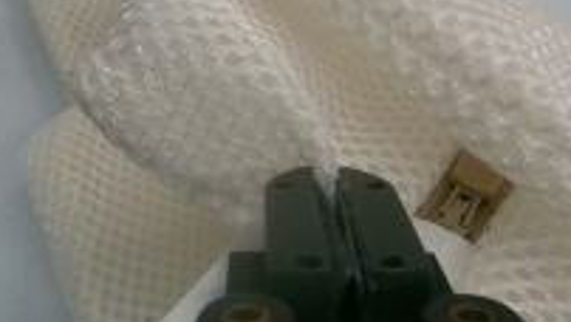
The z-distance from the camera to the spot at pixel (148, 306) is 16.9 centimetres.
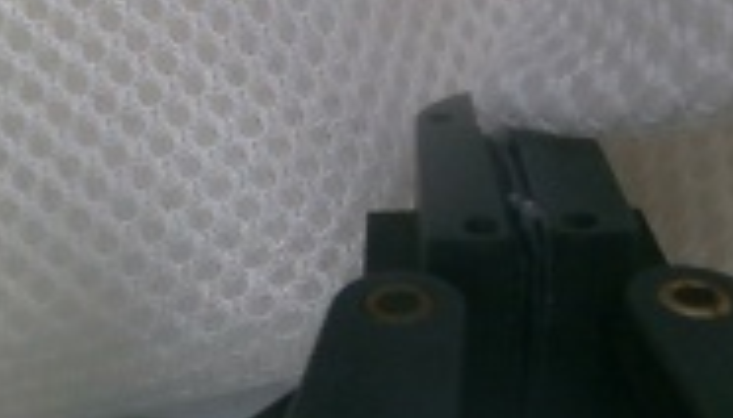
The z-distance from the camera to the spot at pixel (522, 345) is 7.9 centimetres.
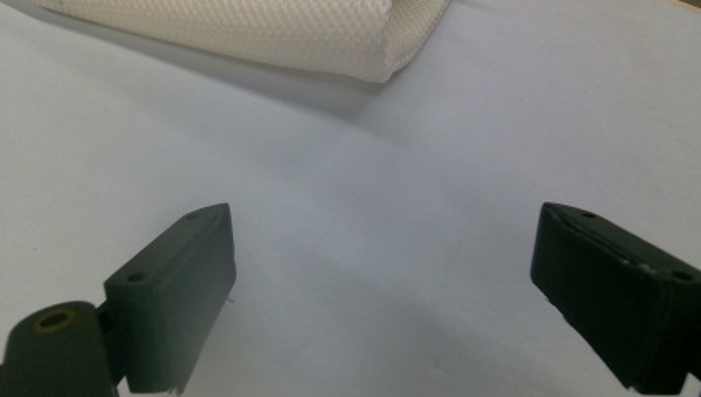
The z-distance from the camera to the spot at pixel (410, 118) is 19.1 centimetres.
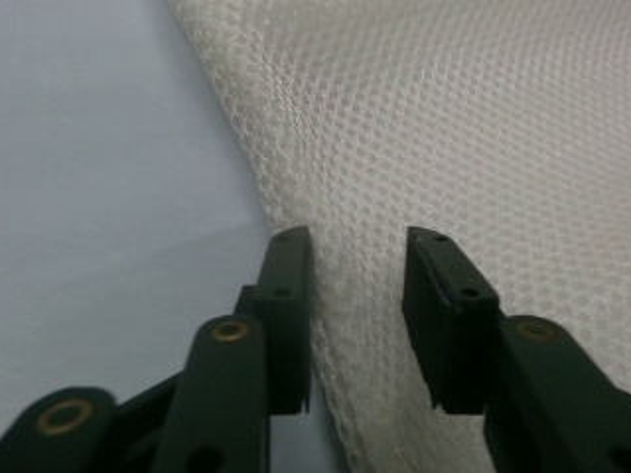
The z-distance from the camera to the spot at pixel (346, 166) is 12.2 centimetres.
